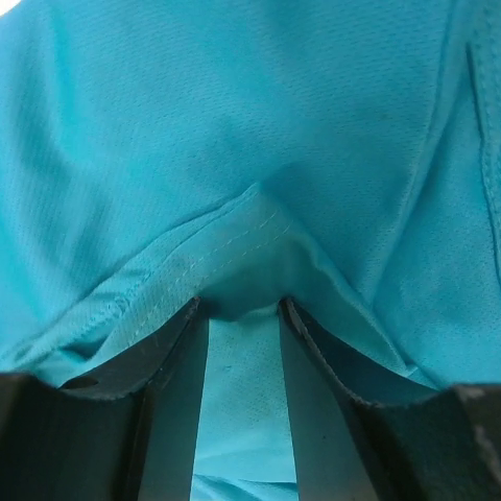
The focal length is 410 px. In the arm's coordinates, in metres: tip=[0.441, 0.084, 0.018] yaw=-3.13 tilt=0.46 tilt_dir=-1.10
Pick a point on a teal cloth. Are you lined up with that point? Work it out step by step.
Teal cloth: at (118, 159)
Where the gripper would land: (242, 306)
Error right in the image ≈ -0.038 m
Error up in the image ≈ 0.052 m
Image right, in the arm's axes = (cos(yaw), sin(yaw)) = (cos(-3.13), sin(-3.13)) = (-1.000, -0.012)
Image up, in the arm's axes = (-sin(yaw), cos(yaw)) = (0.012, -1.000)
Move = error right · image right + error up · image up = -0.038 · (-1.000, -0.012) + 0.052 · (0.012, -1.000) = (0.039, -0.052) m
Goal = tip + move = (0.441, 0.084) + (0.039, -0.052) = (0.480, 0.032) m
Distance to move = √(0.039² + (-0.052)²) = 0.065 m
Lined up (within 0.02 m)? 0.065 ≥ 0.02, so no
